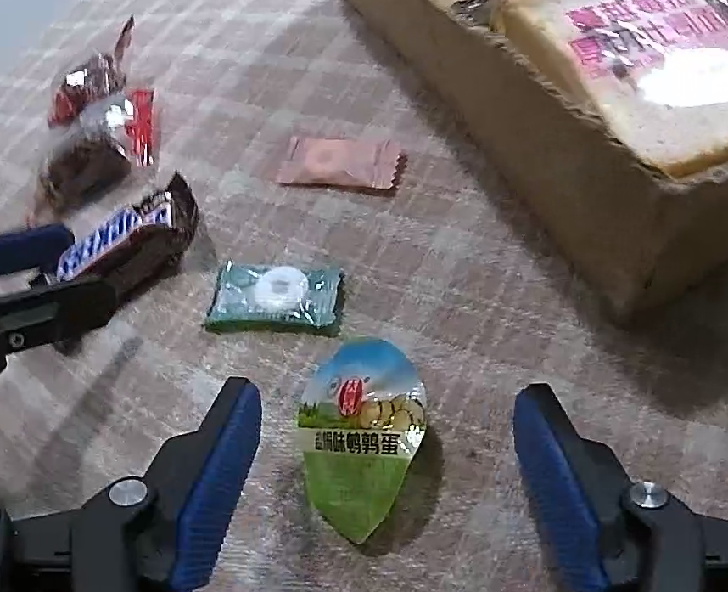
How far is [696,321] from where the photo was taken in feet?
0.443

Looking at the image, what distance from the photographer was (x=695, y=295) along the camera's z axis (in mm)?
139

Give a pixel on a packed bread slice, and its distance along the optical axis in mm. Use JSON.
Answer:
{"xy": [660, 68], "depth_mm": 133}

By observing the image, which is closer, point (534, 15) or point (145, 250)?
point (534, 15)

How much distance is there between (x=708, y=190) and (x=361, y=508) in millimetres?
104

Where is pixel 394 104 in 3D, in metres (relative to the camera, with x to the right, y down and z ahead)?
(0.013, -0.080, 0.209)

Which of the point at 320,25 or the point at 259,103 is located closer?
the point at 259,103

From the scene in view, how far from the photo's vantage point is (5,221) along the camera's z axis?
0.238 meters

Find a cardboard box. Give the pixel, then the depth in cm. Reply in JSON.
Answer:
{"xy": [557, 146], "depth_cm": 12.0}

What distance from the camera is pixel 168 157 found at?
228 millimetres

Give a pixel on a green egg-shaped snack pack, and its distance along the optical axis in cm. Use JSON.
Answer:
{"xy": [361, 442], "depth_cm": 12.1}

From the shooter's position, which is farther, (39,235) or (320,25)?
(320,25)

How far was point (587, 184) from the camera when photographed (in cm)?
11.7

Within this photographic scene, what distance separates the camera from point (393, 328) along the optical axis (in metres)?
0.159

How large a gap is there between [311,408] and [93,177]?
167mm

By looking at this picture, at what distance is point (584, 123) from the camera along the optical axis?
0.102 metres

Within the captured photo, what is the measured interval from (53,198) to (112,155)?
0.133 ft

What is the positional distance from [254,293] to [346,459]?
0.070 m

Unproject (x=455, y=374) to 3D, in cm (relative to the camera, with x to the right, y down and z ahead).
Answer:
(2.6, 2.2, 14.6)

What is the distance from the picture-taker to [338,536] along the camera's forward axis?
130 millimetres
